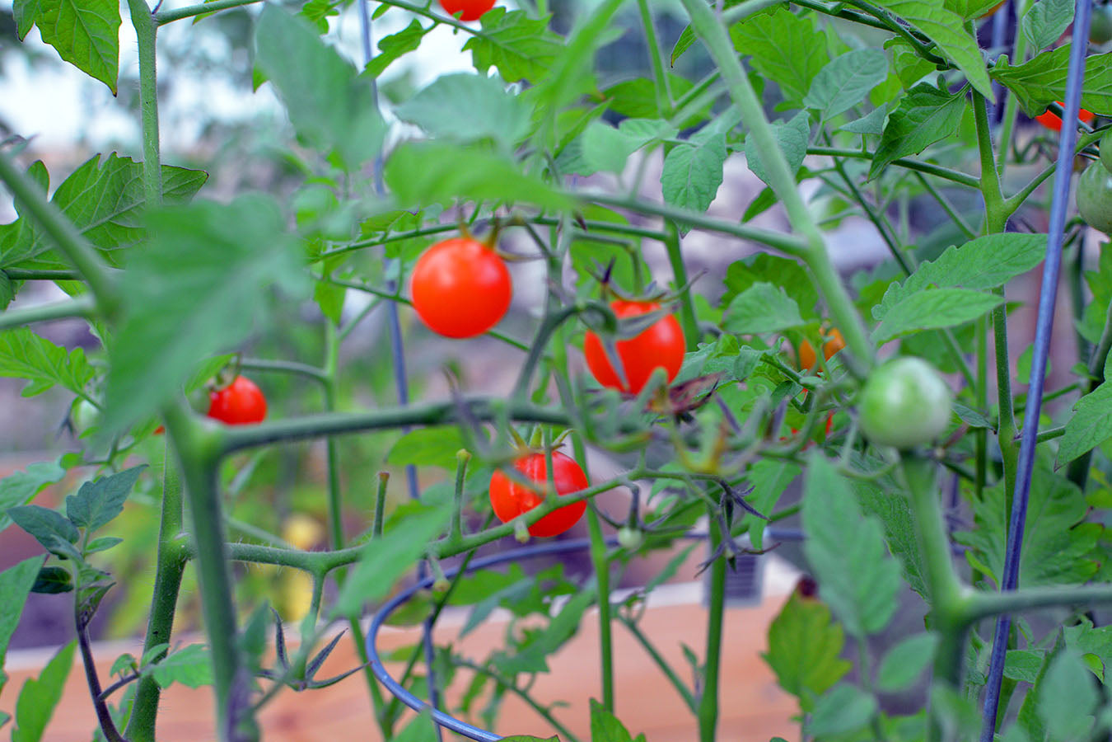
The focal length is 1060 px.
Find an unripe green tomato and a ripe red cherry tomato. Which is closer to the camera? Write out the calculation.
Unripe green tomato: pixel (904, 404), depth: about 17.8 cm
Ripe red cherry tomato: pixel (530, 499), depth: about 29.4 cm
Depths: 17.8 < 29.4
Closer: unripe green tomato
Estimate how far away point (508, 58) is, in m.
0.354
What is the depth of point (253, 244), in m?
0.167
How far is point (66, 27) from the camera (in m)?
0.323
